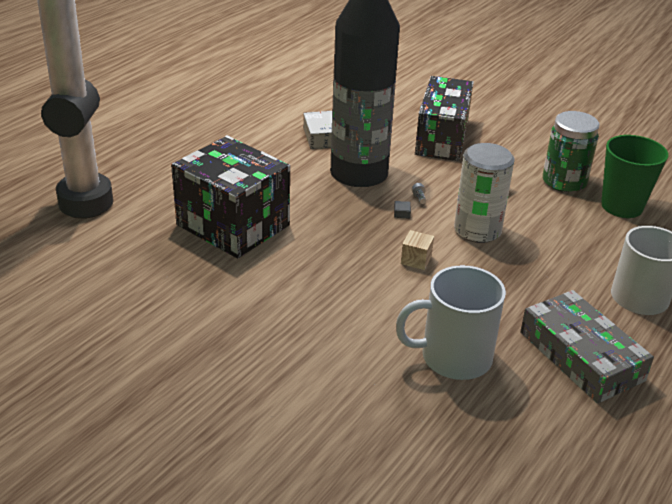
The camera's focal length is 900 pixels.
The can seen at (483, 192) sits 1.17 m from the camera.
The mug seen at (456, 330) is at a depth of 0.97 m.
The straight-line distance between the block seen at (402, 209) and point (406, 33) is 0.65 m.
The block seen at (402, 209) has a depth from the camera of 1.25 m.
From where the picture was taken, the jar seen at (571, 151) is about 1.28 m away.
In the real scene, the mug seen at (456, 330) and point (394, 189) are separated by 0.40 m, point to point.
